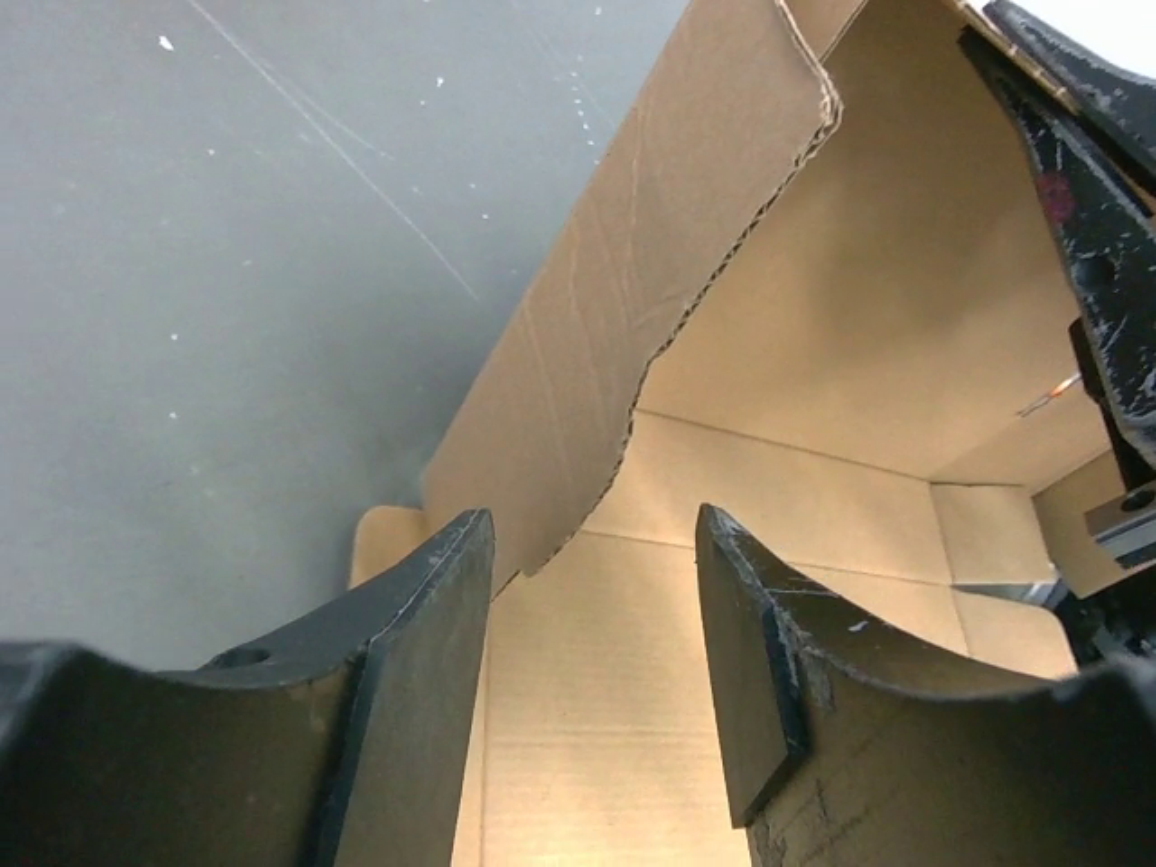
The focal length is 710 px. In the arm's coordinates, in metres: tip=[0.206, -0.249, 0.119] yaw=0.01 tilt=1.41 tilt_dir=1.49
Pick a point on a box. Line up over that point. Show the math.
Box: pixel (797, 311)
Spot straight below the gripper: (443, 632)
Gap right in the image ≈ 0.099 m
Gap up in the image ≈ 0.114 m
Image right, in the arm's axes = (cos(yaw), sin(yaw)) = (cos(0.01), sin(0.01)) = (1.000, 0.010)
Image up, in the arm's axes = (-sin(yaw), cos(yaw)) = (-0.010, 1.000)
Move = gap right × image right + gap up × image up = 0.099 × (1.000, 0.010) + 0.114 × (-0.010, 1.000) = (0.098, 0.115) m
Goal = tip + move = (0.206, -0.249) + (0.098, 0.115) = (0.304, -0.134) m
Length of the move = √(0.098² + 0.115²) = 0.151 m
Lined up to begin with (within 0.02 m)? 0.151 ≥ 0.02, so no
